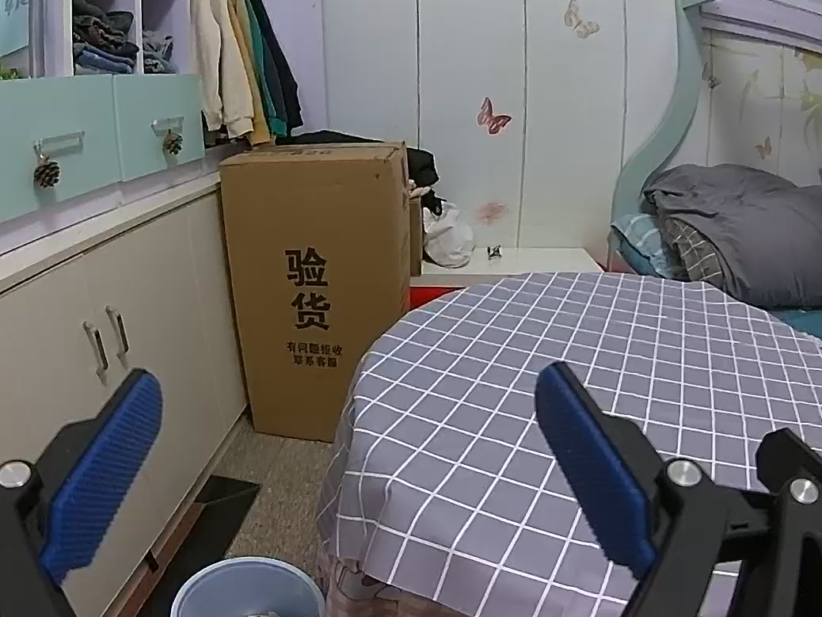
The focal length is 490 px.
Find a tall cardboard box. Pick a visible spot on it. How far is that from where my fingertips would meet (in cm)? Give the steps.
Where the fingertips would meet: at (345, 364), depth ~ 13.1 cm
Tall cardboard box: at (317, 217), depth ~ 116.3 cm
Forward = object depth - fingertip depth = 116.3 - 13.1 = 103.2 cm
Right of the fingertips ~ -6.7 cm
Down from the fingertips ~ -8.4 cm
Distance = sqrt(forward**2 + right**2 + down**2) = sqrt(103.2**2 + (-6.7)**2 + (-8.4)**2) = 103.8 cm
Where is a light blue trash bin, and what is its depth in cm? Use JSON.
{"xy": [212, 607], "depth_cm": 64.6}
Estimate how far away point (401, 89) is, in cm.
172.1
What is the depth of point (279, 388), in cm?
133.5
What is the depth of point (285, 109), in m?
1.42
